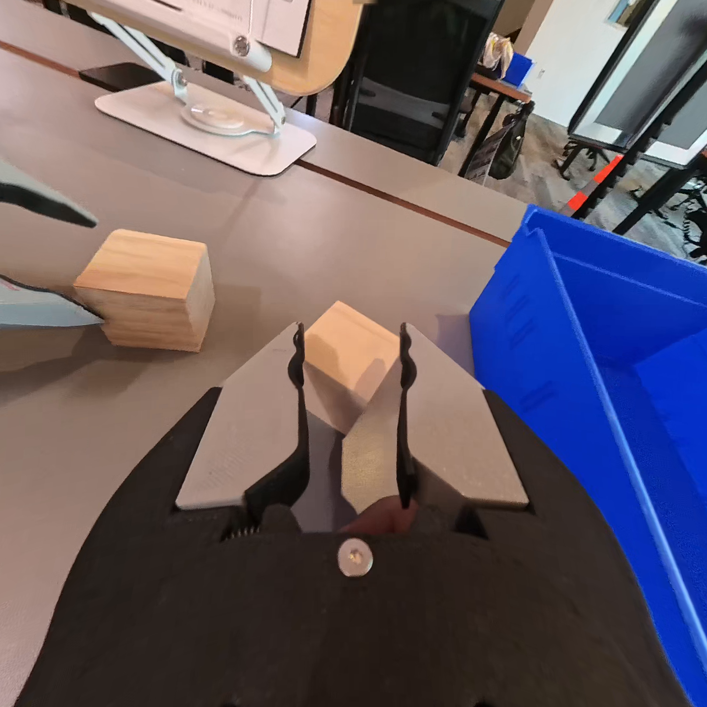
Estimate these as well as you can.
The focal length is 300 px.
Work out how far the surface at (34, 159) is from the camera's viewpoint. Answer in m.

about 0.26 m

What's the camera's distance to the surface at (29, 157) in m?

about 0.27 m

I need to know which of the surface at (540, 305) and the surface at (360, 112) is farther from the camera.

the surface at (360, 112)

